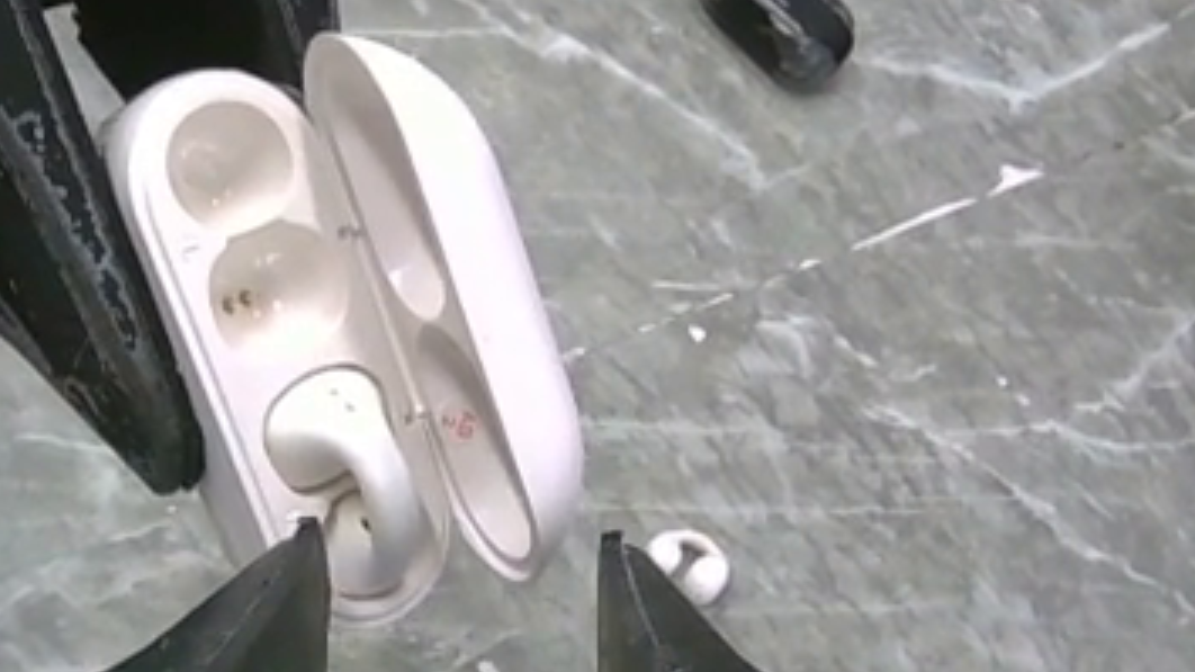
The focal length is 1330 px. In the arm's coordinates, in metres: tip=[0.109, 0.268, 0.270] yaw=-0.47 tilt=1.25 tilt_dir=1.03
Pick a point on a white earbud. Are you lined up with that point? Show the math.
White earbud: at (329, 430)
Spot straight below the gripper: (448, 580)
Offset right in the image ≈ -0.015 m
Offset up in the image ≈ 0.014 m
Image right, in the arm's axes = (cos(yaw), sin(yaw)) = (cos(-0.47), sin(-0.47)) = (0.892, -0.453)
Image up, in the arm's axes = (-sin(yaw), cos(yaw)) = (0.453, 0.892)
Move = offset right · image right + offset up · image up = -0.015 · (0.892, -0.453) + 0.014 · (0.453, 0.892) = (-0.007, 0.019) m
Goal = tip + move = (0.109, 0.268) + (-0.007, 0.019) = (0.102, 0.287) m
Length of the move = √((-0.007)² + 0.019²) = 0.02025 m
Lined up (within 0.02 m)? 0.02025 ≥ 0.02, so no
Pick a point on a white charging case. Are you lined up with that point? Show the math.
White charging case: at (329, 231)
Spot straight below the gripper: (448, 580)
Offset right in the image ≈ -0.016 m
Offset up in the image ≈ 0.037 m
Image right, in the arm's axes = (cos(yaw), sin(yaw)) = (cos(-0.47), sin(-0.47)) = (0.892, -0.453)
Image up, in the arm's axes = (-sin(yaw), cos(yaw)) = (0.453, 0.892)
Move = offset right · image right + offset up · image up = -0.016 · (0.892, -0.453) + 0.037 · (0.453, 0.892) = (0.002, 0.040) m
Goal = tip + move = (0.109, 0.268) + (0.002, 0.040) = (0.111, 0.308) m
Length of the move = √(0.002² + 0.040²) = 0.040 m
Lined up (within 0.02 m)? 0.040 ≥ 0.02, so no
